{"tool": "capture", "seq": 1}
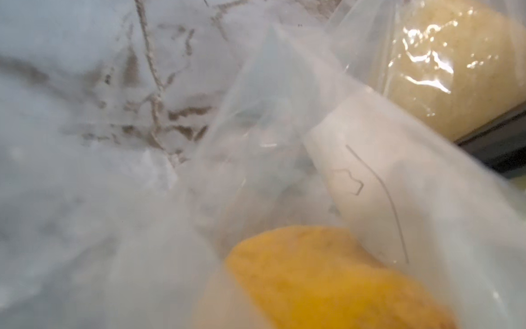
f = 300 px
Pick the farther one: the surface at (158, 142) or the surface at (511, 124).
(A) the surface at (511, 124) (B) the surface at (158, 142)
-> B
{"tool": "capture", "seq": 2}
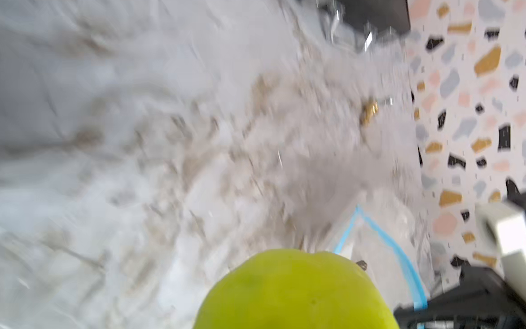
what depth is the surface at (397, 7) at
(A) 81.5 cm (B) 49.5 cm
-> B
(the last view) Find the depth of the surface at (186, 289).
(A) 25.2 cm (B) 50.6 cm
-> A
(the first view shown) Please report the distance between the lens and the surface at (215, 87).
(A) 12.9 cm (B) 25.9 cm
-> A
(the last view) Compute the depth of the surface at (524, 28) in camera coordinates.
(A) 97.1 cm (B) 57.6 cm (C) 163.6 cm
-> B
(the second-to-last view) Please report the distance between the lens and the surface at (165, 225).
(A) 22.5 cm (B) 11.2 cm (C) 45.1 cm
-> B
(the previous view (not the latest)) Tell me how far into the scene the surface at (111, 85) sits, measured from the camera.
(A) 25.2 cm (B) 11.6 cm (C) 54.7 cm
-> B
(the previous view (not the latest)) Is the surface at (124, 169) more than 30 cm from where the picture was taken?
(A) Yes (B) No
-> B
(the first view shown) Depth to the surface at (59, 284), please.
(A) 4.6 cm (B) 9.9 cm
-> B
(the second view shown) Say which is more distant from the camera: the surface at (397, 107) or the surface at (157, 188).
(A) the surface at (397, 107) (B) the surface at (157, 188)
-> A
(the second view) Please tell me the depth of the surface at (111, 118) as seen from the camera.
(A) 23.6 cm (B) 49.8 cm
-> A
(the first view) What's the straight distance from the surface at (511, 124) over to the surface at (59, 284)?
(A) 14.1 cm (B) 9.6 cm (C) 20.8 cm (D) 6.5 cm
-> A
